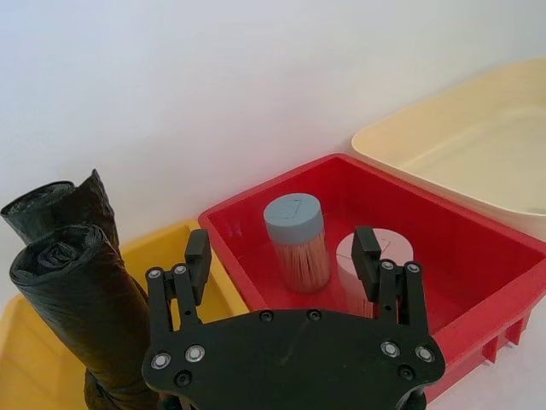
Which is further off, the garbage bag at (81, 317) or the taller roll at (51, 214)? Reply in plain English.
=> The taller roll, it's more distant.
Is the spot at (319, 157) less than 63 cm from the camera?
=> Yes.
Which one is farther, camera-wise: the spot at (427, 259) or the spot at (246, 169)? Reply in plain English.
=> It would be the spot at (246, 169).
